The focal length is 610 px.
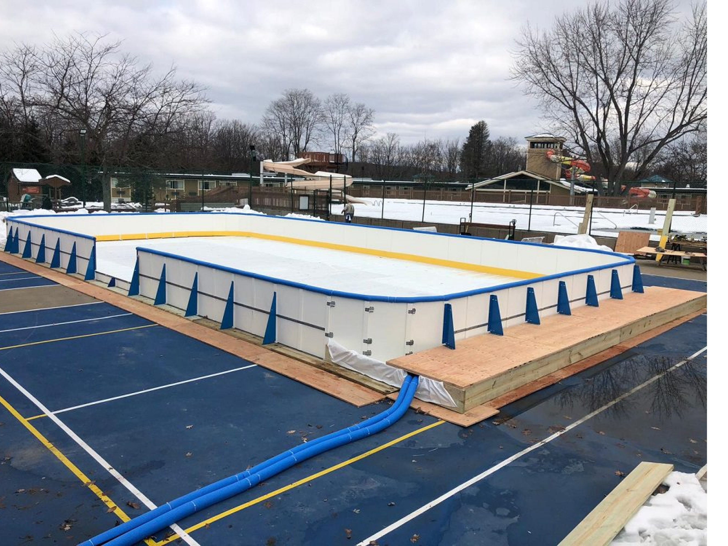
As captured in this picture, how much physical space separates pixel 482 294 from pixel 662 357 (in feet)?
11.2

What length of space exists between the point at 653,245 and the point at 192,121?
4080cm

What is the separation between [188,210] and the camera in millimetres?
37395

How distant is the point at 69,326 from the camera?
446 inches

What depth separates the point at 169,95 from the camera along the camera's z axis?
4181cm

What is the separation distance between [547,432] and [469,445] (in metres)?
1.05

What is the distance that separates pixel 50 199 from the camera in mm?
35225

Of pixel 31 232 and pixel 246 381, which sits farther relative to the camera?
pixel 31 232

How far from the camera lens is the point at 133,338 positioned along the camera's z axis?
10.5 metres

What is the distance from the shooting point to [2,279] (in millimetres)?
16094

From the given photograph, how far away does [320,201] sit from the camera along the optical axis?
4404 cm

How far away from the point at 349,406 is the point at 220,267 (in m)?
4.86

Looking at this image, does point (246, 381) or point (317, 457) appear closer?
point (317, 457)

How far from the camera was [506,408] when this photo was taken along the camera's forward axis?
25.6 ft

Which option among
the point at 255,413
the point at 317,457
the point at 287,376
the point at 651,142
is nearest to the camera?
the point at 317,457

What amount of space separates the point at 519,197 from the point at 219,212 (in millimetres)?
41688

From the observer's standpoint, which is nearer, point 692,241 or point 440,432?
point 440,432

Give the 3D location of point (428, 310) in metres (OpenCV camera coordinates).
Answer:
(0.94, 0.55, 8.94)

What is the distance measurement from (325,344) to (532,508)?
4525 millimetres

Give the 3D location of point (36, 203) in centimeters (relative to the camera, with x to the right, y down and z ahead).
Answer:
(-1918, -407, 3501)

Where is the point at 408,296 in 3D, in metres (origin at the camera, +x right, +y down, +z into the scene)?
(0.95, 0.50, 13.07)

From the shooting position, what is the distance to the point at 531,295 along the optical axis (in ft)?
35.6

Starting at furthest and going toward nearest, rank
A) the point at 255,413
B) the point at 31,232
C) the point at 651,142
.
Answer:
1. the point at 651,142
2. the point at 31,232
3. the point at 255,413
